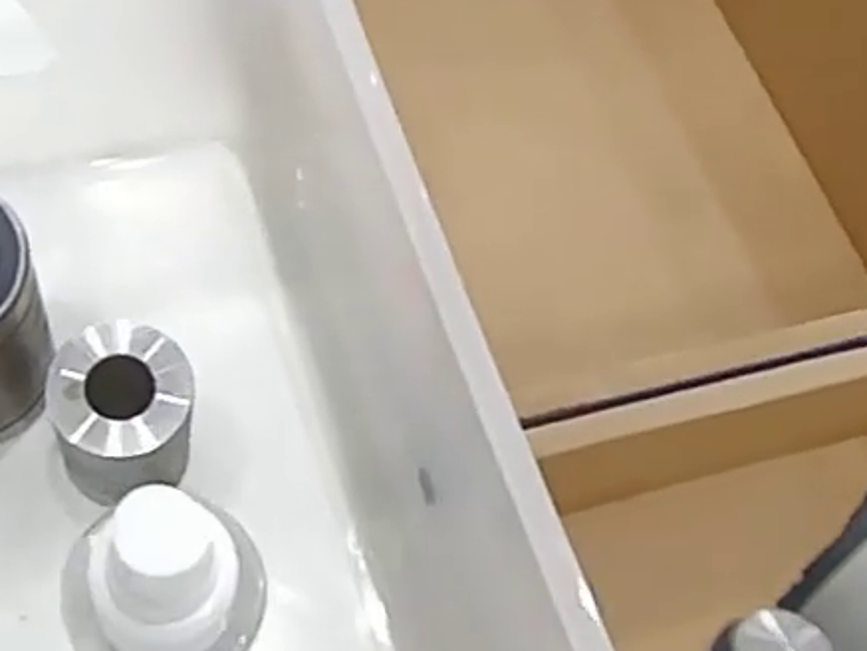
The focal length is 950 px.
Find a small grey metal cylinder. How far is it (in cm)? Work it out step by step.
Position in the image: (118, 378)
Opposite edges: (52, 411), (193, 411)
Apparent size = 193 − 52 = 141 px
Real size ≈ 3.5 cm
Depth = focal length × real size / apparent size = 950 × 3.5 / 141 = 23.6 cm
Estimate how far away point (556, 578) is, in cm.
18.6
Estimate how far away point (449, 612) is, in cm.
24.2
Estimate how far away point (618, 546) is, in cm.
28.7
